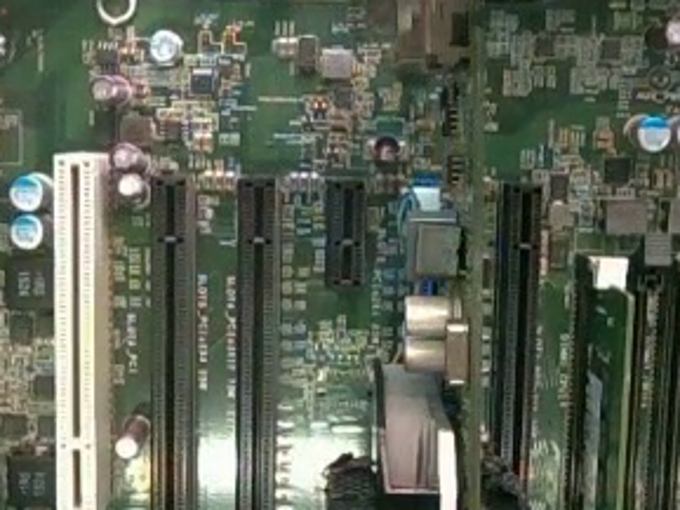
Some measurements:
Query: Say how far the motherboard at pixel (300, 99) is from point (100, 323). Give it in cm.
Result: 7
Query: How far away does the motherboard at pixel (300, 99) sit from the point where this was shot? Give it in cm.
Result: 22
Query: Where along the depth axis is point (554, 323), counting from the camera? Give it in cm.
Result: 22
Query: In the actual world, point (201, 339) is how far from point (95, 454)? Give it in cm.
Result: 4
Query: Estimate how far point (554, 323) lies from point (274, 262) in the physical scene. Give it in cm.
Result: 7
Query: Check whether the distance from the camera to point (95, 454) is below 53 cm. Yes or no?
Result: Yes
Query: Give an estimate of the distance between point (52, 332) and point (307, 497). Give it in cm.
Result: 7
